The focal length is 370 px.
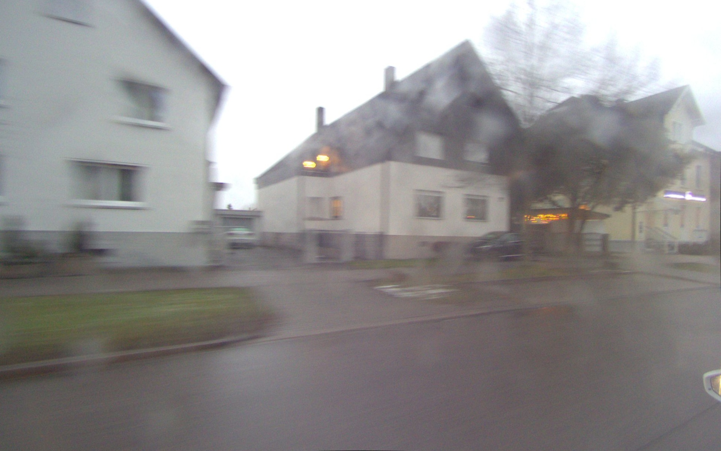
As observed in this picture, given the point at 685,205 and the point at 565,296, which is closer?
the point at 565,296

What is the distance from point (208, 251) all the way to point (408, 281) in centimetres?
777

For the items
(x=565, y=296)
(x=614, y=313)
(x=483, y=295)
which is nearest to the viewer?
(x=614, y=313)

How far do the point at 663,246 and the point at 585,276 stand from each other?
803 inches

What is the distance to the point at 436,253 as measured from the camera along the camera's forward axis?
17307mm

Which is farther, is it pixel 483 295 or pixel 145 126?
pixel 145 126

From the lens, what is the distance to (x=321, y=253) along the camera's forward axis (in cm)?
1824

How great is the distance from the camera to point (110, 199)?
1206 centimetres

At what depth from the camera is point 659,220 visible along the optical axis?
97.2ft

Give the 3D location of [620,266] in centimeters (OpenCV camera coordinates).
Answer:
(1023, 147, 1472)

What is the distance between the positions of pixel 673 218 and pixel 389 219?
28.1 m

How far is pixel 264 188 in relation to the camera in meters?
29.9

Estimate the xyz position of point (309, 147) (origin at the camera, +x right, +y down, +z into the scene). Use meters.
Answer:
(-3.17, -4.57, 21.87)

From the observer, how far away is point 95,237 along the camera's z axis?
11.6 m

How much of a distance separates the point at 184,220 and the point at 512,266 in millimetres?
11515

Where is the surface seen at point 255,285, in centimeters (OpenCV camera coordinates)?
(-264, 133, 902)

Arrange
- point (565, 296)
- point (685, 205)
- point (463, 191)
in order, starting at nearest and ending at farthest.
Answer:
point (565, 296), point (463, 191), point (685, 205)

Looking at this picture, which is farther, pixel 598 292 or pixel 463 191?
pixel 463 191

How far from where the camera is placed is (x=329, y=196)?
74.8 feet

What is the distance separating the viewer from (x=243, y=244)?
916 inches

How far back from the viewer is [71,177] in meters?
11.5

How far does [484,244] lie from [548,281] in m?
6.41

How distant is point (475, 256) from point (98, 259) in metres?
14.9
